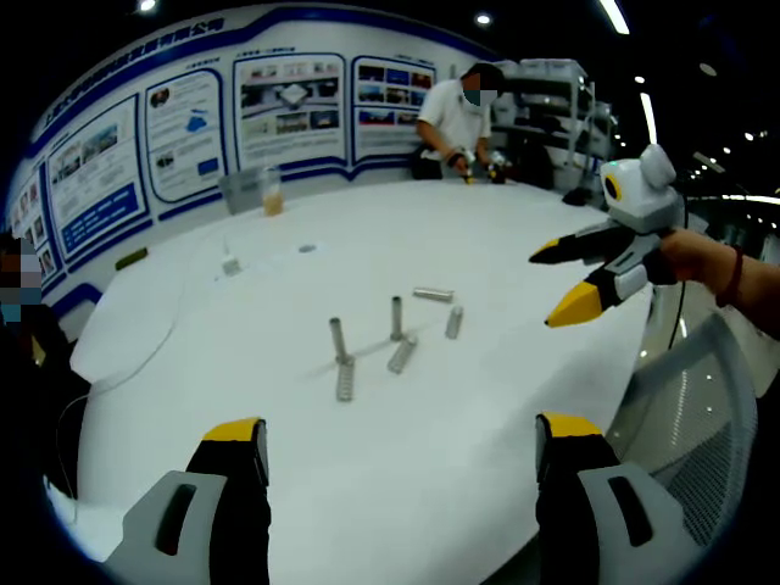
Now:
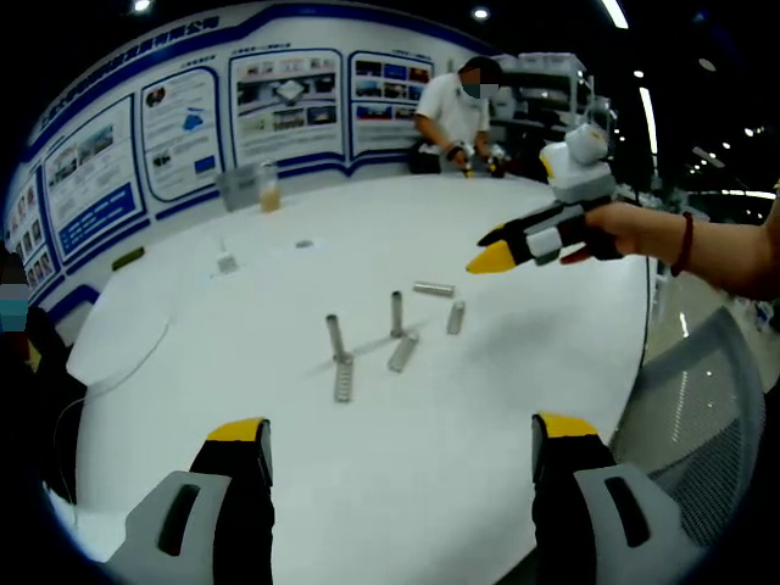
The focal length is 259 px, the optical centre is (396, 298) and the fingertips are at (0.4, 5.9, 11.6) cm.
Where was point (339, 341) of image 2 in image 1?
[341, 344]
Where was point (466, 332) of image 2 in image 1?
[463, 336]
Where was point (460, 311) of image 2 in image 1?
[458, 316]
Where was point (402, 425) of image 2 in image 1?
[401, 424]
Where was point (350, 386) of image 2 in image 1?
[351, 386]
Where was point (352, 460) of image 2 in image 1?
[352, 457]
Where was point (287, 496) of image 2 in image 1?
[287, 493]
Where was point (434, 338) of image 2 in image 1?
[433, 341]
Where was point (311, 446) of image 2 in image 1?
[312, 444]
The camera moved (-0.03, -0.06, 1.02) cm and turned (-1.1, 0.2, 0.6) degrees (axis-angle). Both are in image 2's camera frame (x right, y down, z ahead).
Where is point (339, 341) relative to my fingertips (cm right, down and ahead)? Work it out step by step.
Same point in image 1: (341, 344)
Lens distortion: small
Without the rotation = (341, 344) rotated by (1.1, -0.2, -0.6) degrees = (341, 339)
Disparity in x = 341 - 339 = 2 px, too small to triangulate
Estimated depth ≈ 25.5 cm
Right of the camera ≈ -5.8 cm
Down from the camera ≈ 4.4 cm
From the fingertips = (right, down, depth) - fingertips = (-5.8, 4.4, 25.5) - (0.4, 5.9, 11.6) = (-6.2, -1.5, 13.9) cm
Between the fingers? no
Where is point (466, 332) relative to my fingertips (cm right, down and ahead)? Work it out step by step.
Same point in image 1: (463, 336)
Lens distortion: small
Without the rotation = (463, 336) rotated by (1.1, -0.2, -0.6) degrees = (462, 330)
Disparity in x = 462 - 466 = -4 px, too small to triangulate
Estimated depth ≈ 30.8 cm
Right of the camera ≈ 8.6 cm
Down from the camera ≈ 4.1 cm
From the fingertips = (right, down, depth) - fingertips = (8.6, 4.1, 30.8) - (0.4, 5.9, 11.6) = (8.2, -1.8, 19.2) cm
Between the fingers? no
